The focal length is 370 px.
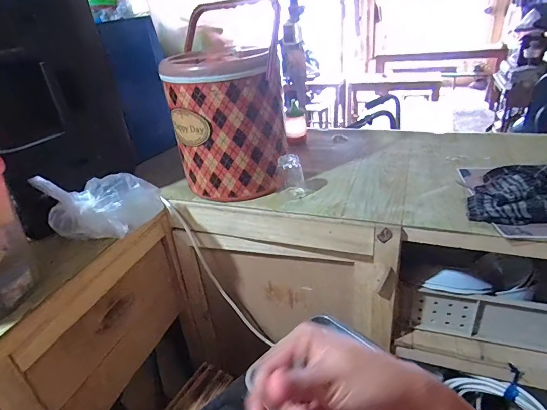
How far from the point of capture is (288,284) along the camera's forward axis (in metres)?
0.96

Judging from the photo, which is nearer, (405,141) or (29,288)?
(29,288)

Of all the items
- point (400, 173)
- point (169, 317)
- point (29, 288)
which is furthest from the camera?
point (169, 317)

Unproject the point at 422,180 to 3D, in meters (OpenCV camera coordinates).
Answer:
(0.376, -0.061, 0.919)

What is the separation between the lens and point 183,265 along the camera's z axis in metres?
1.03

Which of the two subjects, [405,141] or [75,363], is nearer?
[75,363]

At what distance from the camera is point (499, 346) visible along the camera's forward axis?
86.1 centimetres

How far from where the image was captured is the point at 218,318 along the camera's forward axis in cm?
110.8

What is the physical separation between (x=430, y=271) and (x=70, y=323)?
779 millimetres

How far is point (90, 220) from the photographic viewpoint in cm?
72.7

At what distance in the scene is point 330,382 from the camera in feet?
0.84

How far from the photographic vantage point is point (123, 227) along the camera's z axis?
76.0cm

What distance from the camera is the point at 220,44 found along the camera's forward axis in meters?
1.04

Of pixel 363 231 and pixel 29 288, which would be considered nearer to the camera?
pixel 29 288

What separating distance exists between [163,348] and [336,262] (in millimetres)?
754

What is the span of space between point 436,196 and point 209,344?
78.7cm

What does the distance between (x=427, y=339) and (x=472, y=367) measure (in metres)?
0.12

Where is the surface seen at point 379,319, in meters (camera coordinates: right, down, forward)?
(0.251, 0.270, 0.864)

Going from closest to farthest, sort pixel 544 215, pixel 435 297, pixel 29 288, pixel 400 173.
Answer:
pixel 29 288, pixel 544 215, pixel 435 297, pixel 400 173

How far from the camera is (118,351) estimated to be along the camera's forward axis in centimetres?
86.9

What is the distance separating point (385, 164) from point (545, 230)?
41.8 centimetres

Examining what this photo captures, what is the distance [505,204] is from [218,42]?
83.0 cm

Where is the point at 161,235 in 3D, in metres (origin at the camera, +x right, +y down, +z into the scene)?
(-0.293, 0.081, 0.954)
